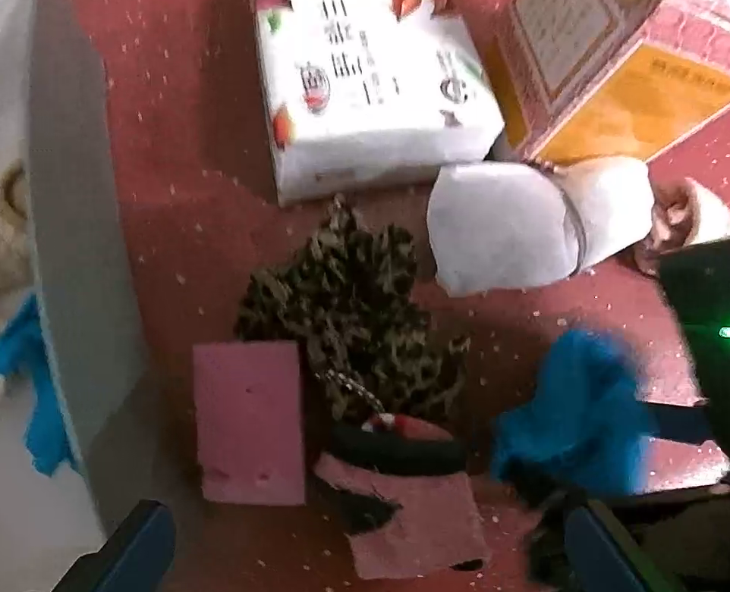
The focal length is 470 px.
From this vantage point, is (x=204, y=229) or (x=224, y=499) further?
(x=204, y=229)

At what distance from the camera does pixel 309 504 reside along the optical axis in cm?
20.1

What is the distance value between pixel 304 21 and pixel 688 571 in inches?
9.04

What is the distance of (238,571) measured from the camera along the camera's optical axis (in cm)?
19.2

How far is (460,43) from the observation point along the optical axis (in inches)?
7.11

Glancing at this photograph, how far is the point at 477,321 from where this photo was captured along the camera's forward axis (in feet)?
0.735

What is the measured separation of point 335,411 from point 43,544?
0.179 metres

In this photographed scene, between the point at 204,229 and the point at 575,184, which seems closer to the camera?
the point at 575,184

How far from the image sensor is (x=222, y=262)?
8.58 inches

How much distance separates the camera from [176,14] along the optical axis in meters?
0.243

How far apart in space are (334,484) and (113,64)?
0.892ft

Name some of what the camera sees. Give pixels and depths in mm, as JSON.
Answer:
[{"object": "pink sponge", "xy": [249, 432], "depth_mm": 185}, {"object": "beige roll", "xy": [1, 219], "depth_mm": 165}, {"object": "leopard-print cloth", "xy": [358, 317], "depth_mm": 198}, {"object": "white printed pack", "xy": [366, 51], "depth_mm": 173}]

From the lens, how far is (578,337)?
7.08 inches

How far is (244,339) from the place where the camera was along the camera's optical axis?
20.9 cm

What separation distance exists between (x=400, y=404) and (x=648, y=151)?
0.572 ft

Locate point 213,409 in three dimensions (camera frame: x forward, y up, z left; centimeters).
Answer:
(18.5, -4.7, 6.4)

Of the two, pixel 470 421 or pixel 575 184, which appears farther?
pixel 470 421

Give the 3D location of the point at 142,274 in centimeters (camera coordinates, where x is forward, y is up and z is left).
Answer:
(21.3, 1.4, 11.0)
